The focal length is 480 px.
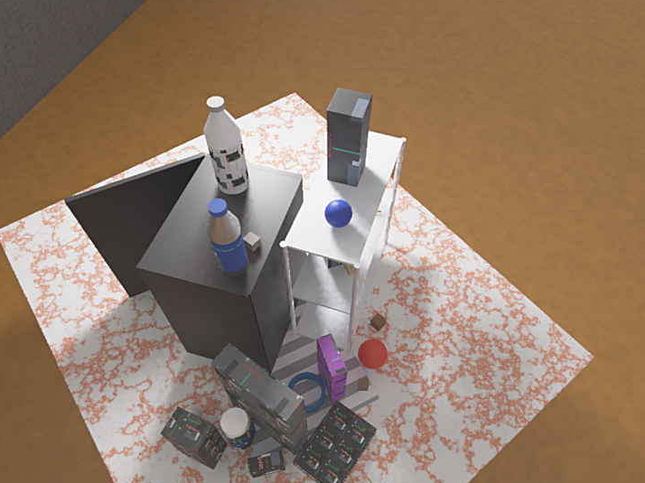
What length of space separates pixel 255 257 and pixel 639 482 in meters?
1.856

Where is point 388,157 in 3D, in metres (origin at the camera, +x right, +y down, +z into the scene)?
(0.151, -0.191, 1.091)

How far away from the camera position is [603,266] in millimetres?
2398

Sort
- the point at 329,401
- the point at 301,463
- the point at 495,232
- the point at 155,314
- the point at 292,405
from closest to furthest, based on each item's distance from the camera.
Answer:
the point at 292,405
the point at 301,463
the point at 329,401
the point at 155,314
the point at 495,232

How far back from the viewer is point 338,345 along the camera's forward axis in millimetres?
1264

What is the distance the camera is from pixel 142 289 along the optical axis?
1353 mm

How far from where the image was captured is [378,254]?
4.697 ft

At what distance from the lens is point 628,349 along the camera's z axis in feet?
7.018

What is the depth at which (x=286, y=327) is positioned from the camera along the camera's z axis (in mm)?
1281

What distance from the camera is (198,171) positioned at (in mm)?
1073

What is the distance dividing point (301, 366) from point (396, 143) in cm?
60.8

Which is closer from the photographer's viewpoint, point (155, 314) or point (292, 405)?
point (292, 405)

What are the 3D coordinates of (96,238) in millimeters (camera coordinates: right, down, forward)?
(-526, -6, 1136)

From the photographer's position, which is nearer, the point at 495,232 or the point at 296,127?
the point at 296,127

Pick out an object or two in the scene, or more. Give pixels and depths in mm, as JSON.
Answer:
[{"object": "box", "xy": [263, 398], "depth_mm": 904}, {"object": "book", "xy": [334, 448], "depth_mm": 1094}]

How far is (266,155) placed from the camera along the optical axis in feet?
5.526

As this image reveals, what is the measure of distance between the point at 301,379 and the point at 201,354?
0.264 metres

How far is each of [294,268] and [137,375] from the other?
482 mm
